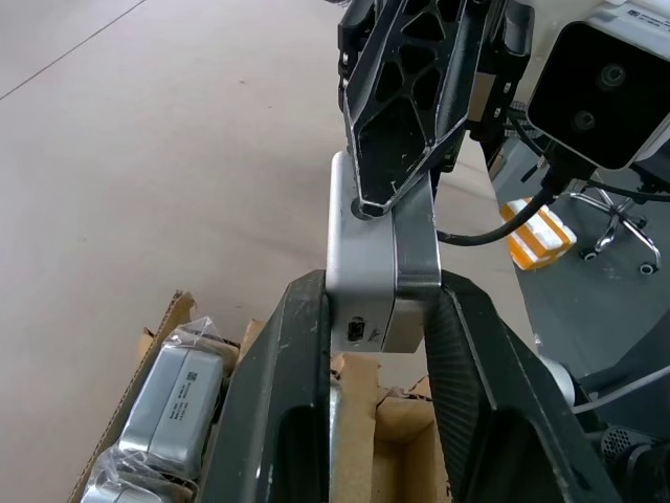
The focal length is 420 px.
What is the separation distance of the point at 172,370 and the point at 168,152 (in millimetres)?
183

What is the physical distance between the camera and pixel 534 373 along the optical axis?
2.54 inches

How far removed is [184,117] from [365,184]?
0.886ft

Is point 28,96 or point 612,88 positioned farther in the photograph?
point 28,96

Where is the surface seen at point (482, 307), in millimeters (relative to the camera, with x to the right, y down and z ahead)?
(27, 10, 76)

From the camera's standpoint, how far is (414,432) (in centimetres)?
18.6

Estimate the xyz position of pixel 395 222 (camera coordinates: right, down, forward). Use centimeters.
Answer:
(1.3, -0.7, 8.9)

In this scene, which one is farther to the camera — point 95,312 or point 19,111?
point 19,111

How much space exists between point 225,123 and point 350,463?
264 millimetres

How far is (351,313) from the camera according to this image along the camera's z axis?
0.295 feet

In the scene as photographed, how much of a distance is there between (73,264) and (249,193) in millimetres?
115

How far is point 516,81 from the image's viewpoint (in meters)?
0.128

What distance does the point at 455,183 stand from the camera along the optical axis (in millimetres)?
376

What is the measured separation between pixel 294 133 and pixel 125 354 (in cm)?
22.4

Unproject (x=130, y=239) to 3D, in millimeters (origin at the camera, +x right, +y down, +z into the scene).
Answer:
(-113, -8, 226)

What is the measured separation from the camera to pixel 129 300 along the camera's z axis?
0.665 ft

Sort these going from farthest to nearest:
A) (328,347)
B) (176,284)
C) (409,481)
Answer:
(176,284), (409,481), (328,347)

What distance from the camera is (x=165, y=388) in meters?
0.142

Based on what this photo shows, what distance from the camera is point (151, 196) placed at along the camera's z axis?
0.251m

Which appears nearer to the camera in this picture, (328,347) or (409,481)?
(328,347)

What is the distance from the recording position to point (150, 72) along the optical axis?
0.336m

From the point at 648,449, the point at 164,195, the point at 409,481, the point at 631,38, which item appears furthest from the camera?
the point at 648,449

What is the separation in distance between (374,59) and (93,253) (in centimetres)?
18.8
